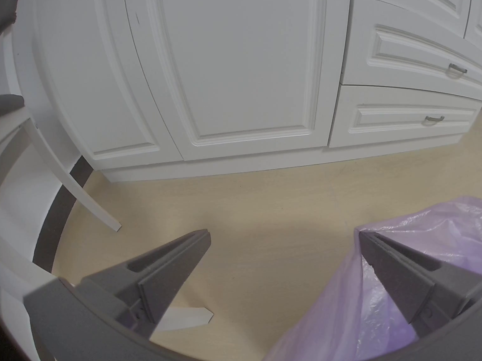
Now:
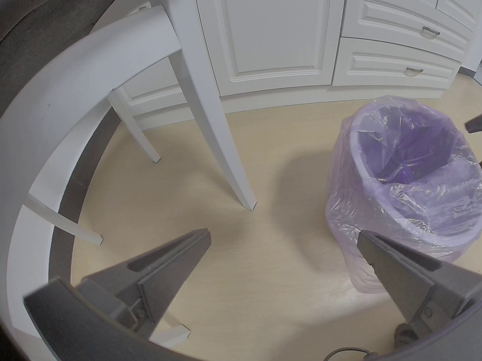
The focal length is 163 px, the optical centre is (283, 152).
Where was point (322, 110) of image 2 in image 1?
[315, 178]
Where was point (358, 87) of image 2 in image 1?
[363, 145]
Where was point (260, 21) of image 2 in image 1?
[221, 69]
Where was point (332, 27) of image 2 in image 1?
[328, 72]
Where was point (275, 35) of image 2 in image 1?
[244, 87]
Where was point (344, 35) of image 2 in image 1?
[346, 82]
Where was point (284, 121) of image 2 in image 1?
[264, 196]
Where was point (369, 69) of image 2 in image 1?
[379, 124]
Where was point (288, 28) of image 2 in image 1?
[262, 77]
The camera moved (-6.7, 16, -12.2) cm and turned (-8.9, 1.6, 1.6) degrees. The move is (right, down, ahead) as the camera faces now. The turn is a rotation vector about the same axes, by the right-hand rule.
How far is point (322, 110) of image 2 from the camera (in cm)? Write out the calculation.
Same point in image 1: (315, 178)
Lens distortion: small
With the camera's turn undone = (315, 178) rotated by (8.9, -1.6, -1.6) degrees = (310, 152)
Parallax in y = 152 - 110 = 42 px
Pixels from centre = 152 - 152 = 0 px
Depth = (focal length * move down - pixels from centre * move ahead) / parallax = (163 * 16 - 0 * (-12.2)) / 42 = (2608 - 0) / 42 = 2608 / 42 = 62.1 cm
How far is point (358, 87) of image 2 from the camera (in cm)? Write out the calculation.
Same point in image 1: (363, 145)
Lens distortion: too large to triangulate
Depth by eye ≈ 60.7 cm
